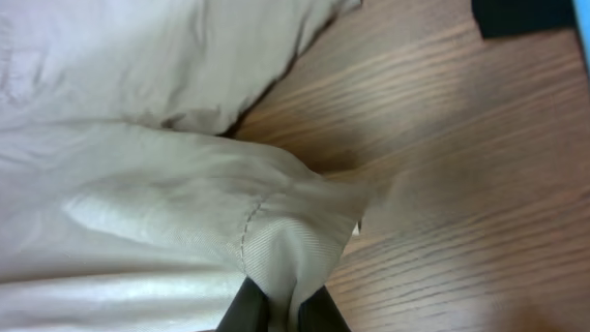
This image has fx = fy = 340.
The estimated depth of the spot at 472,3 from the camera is 27.5 centimetres.
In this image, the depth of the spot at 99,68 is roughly 36.7 centimetres.
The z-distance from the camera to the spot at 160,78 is 34.8 centimetres.
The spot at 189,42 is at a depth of 33.5 centimetres.
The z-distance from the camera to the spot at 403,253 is 32.4 centimetres.
